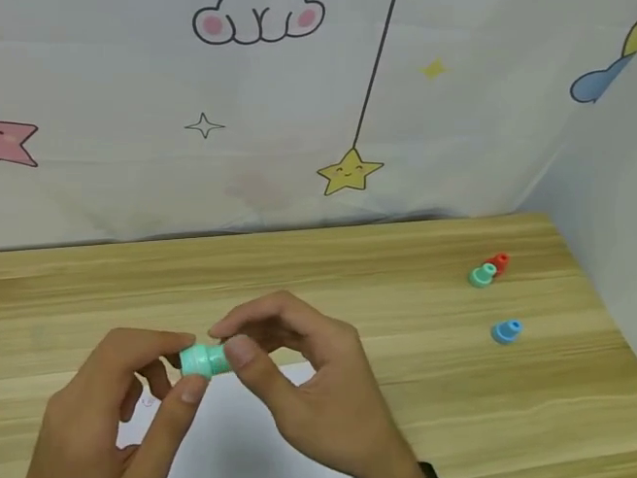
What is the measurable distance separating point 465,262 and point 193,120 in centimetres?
42.6

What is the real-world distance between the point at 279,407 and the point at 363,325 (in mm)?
342

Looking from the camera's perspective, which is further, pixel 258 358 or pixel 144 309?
pixel 144 309

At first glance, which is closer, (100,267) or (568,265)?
(100,267)

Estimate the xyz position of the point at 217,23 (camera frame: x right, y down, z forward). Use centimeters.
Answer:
(-8.5, -20.3, 38.4)

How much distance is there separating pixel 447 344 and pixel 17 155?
0.550 metres

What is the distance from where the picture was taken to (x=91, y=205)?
55.0 centimetres

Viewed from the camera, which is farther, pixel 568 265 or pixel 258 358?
pixel 568 265

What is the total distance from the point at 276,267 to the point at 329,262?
0.073 m

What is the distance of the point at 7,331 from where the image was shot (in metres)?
0.525

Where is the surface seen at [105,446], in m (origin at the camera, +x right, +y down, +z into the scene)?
(-0.108, 0.117, 0.243)

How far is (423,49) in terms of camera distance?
46.4 cm

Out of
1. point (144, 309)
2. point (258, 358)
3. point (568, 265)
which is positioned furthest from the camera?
point (568, 265)

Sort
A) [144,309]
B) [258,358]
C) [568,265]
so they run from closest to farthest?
[258,358] < [144,309] < [568,265]

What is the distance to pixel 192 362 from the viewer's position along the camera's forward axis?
27.5cm

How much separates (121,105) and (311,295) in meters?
0.342

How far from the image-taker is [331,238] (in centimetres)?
68.1

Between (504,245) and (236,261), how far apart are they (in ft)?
1.259

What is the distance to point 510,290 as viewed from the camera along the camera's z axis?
66.6 centimetres

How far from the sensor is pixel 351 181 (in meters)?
0.638

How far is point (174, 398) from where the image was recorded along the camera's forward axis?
0.861ft

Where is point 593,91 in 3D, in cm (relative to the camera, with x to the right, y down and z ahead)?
(30.1, -18.1, 53.9)

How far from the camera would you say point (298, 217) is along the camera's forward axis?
675 millimetres
